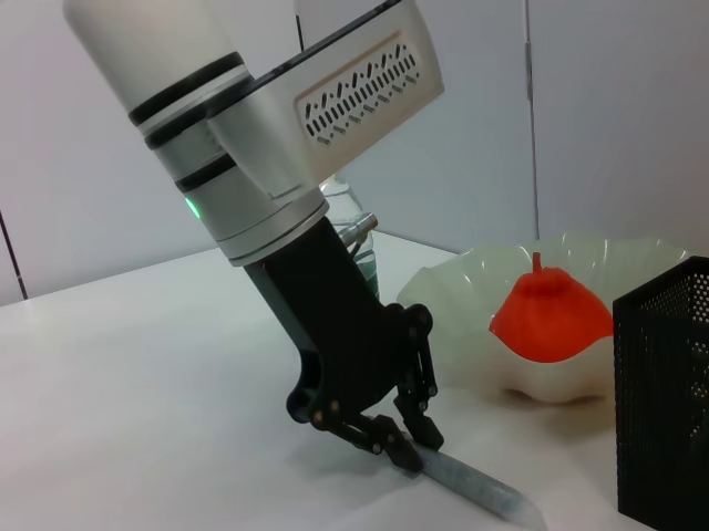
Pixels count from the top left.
How far from point (86, 378) is point (455, 386) in m?
About 0.299 metres.
Depth-wise, how much farther is point (86, 378) than point (435, 430) in m?
Around 0.167 metres deeper.
Which object has the greater depth, point (63, 292) or point (455, 386)?
Point (63, 292) is further.
What is the depth value of point (352, 315) in m?
0.328 metres, roughly.
Compared with point (275, 81), is point (293, 482) farther from the camera?
Yes
